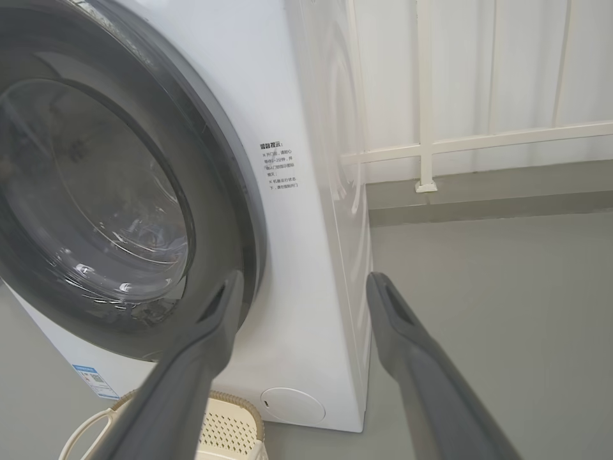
[request] How far does the camera sit from the point at column 365, row 416?
[1] 55.1 cm
[2] 162.7 cm
[3] 113.4 cm
[4] 79.1 cm
[reply] 1
[request] What's the camera's distance to the point at column 411, row 20?
[1] 107.8 cm
[2] 49.7 cm
[3] 22.9 cm
[reply] 1
[request] what depth is the point at column 106, row 331 at
[1] 92.5 cm
[2] 48.9 cm
[3] 25.9 cm
[4] 174.8 cm
[reply] 2
[request] The point at column 594, row 75 to the point at column 506, row 179, how far?
[1] 79.1 cm
[2] 39.3 cm
[reply] 2
